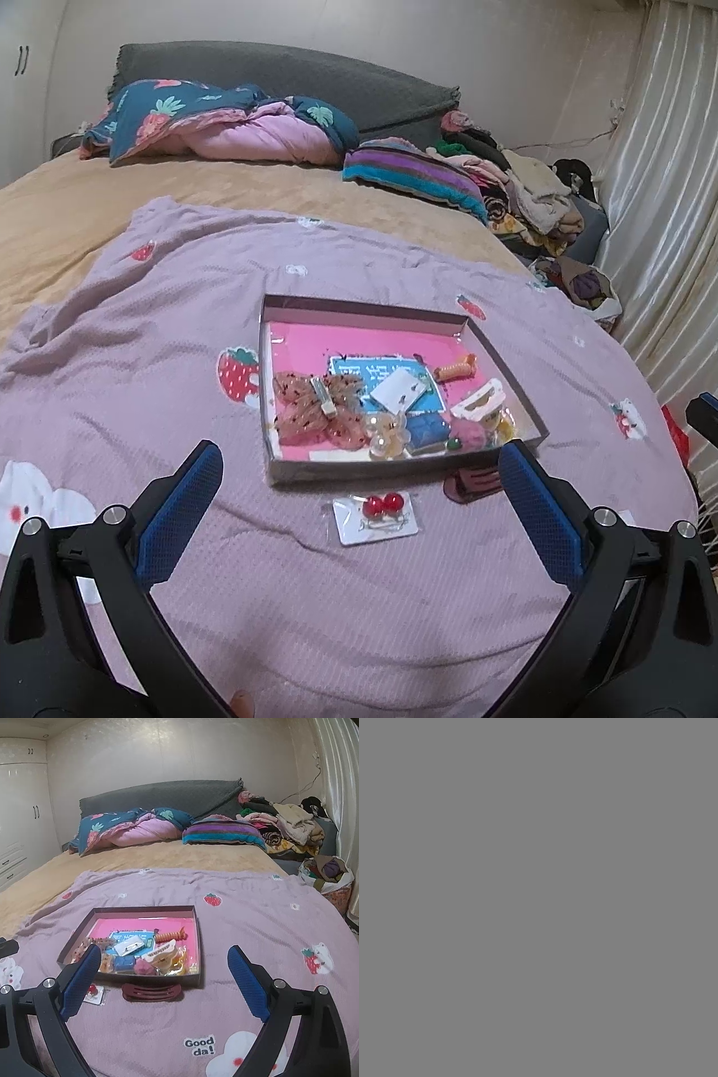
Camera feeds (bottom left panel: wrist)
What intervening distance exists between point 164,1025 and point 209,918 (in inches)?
11.82

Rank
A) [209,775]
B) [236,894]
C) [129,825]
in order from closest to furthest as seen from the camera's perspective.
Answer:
[236,894] → [129,825] → [209,775]

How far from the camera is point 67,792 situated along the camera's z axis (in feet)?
6.371

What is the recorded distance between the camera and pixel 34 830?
70.76 inches

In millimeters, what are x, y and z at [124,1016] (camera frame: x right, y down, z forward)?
(-90, 206, 238)

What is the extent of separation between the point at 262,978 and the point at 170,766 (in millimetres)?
2455

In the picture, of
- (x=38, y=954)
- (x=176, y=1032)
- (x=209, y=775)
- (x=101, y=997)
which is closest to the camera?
(x=176, y=1032)

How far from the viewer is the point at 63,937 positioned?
40.8 centimetres

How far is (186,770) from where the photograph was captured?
1807mm

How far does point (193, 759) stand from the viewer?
172.0 cm

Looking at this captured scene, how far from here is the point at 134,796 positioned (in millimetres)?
1880

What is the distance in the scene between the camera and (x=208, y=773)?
1.791 metres

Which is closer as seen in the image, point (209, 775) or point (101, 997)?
point (101, 997)

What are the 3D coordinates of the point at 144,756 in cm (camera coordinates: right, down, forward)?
(-42.2, -190.4, 173.2)

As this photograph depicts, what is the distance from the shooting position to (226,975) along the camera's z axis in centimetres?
30.4

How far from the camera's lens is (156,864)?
0.905 metres

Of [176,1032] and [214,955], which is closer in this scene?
[176,1032]

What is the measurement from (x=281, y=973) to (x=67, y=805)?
10.185 ft

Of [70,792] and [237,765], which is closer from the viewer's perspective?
[237,765]

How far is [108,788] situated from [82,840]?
4.078ft

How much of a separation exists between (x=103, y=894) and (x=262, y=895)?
0.572 meters

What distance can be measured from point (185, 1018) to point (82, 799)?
2713 mm

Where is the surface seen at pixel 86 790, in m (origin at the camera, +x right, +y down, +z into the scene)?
(-1.339, -1.617, 1.946)
